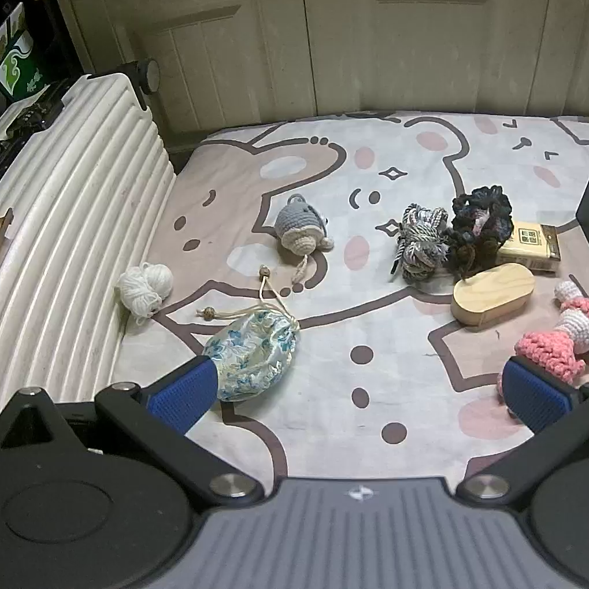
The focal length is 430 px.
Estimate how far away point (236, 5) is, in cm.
50.9
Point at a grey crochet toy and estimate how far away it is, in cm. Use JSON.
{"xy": [300, 226], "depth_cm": 45.9}
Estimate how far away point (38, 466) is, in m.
0.053
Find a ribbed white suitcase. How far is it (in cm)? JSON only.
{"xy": [66, 242], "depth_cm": 35.4}
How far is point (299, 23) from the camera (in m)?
0.541
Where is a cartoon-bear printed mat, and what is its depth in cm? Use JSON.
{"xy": [390, 358], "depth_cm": 39.6}
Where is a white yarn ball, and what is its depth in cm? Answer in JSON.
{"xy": [145, 287], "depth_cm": 42.8}
